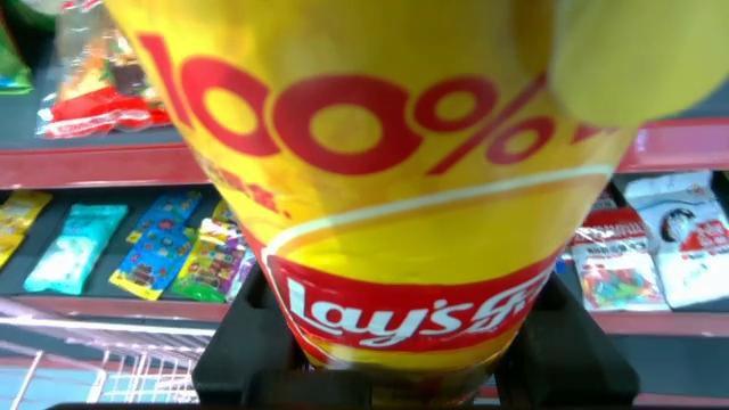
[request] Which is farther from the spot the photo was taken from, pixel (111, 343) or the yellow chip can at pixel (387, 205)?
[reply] pixel (111, 343)
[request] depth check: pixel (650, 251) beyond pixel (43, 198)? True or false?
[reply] false
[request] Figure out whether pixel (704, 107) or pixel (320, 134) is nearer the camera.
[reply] pixel (320, 134)
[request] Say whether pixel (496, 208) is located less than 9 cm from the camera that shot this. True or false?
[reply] true
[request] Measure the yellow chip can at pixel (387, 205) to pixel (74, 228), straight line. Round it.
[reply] roughly 96 cm
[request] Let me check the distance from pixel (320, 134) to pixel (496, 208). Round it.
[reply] roughly 2 cm
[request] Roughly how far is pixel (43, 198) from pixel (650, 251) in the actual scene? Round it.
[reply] roughly 125 cm
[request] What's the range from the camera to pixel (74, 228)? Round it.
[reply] roughly 77 cm
